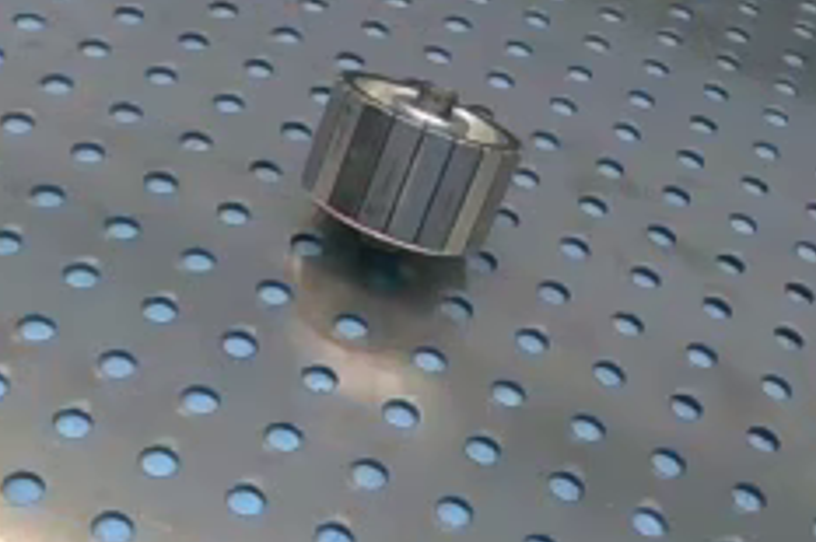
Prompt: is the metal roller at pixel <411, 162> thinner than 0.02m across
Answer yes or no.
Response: No

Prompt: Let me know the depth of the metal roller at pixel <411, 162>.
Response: 24.9cm

